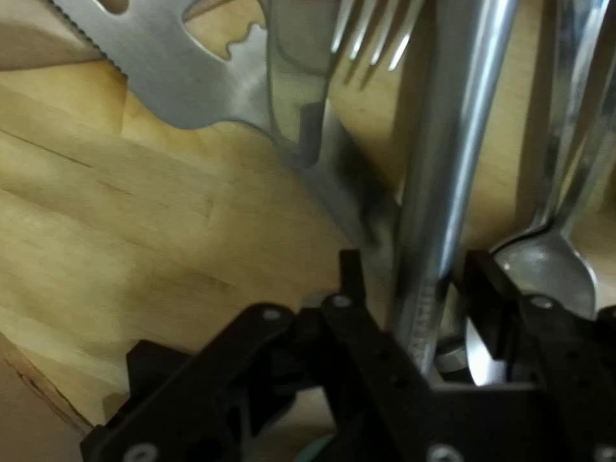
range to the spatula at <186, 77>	166 mm
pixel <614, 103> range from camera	142 mm
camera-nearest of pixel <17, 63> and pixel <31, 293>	pixel <17, 63>
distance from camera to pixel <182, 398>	91 mm
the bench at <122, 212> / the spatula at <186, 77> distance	67 mm
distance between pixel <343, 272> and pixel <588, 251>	93 mm
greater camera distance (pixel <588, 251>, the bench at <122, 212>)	the bench at <122, 212>
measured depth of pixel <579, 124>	149 mm
